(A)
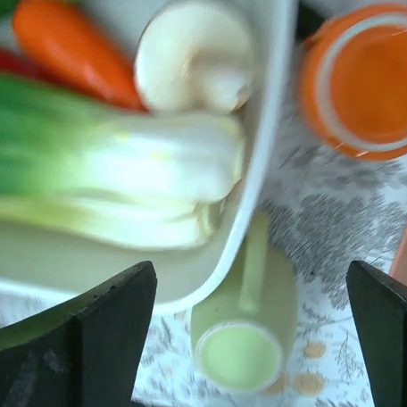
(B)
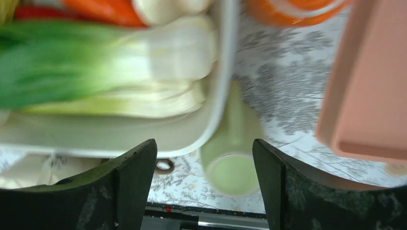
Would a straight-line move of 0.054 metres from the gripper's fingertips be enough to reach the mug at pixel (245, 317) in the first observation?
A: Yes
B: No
B
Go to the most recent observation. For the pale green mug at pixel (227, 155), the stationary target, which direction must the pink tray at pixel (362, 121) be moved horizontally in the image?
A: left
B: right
A
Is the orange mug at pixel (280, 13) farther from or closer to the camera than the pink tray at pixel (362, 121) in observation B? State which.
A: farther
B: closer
B
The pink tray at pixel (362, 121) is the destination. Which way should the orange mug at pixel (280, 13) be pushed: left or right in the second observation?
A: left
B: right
B
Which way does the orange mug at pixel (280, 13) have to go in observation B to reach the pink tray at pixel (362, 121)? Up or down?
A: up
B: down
B
